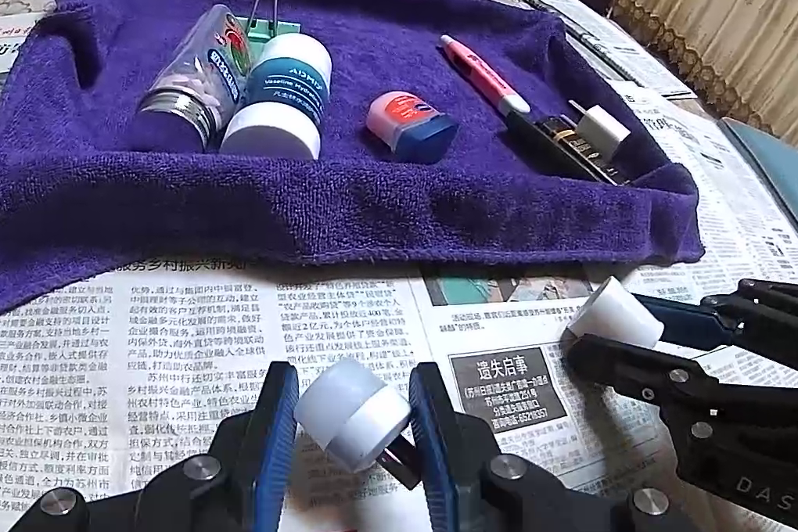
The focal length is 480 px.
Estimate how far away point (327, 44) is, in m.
0.267
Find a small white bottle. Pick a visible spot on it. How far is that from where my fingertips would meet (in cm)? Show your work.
Where the fingertips would meet: at (351, 380), depth ~ 13.1 cm
Small white bottle: at (353, 415), depth ~ 10.5 cm
Ahead = object depth - fingertip depth = 10.5 - 13.1 = -2.6 cm
Right of the fingertips ~ 0.0 cm
Down from the fingertips ~ 0.1 cm
Total distance = sqrt(ahead**2 + right**2 + down**2) = sqrt((-2.6)**2 + 0.0**2 + 0.1**2) = 2.6 cm
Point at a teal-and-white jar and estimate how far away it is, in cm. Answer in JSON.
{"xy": [282, 98], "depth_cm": 16.4}
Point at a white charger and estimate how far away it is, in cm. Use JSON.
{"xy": [599, 130], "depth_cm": 25.2}
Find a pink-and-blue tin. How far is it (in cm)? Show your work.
Position in the image: (411, 126)
Edges: (369, 105), (446, 152)
Span in pixels = sqrt((446 - 369)**2 + (152 - 105)**2) = 90 px
Actual span ~ 4.1 cm
Distance from the camera = focal length * actual span / span in pixels = 480 * 4.1 / 90 = 21.9 cm
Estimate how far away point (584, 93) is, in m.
0.294
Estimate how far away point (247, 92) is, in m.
0.172
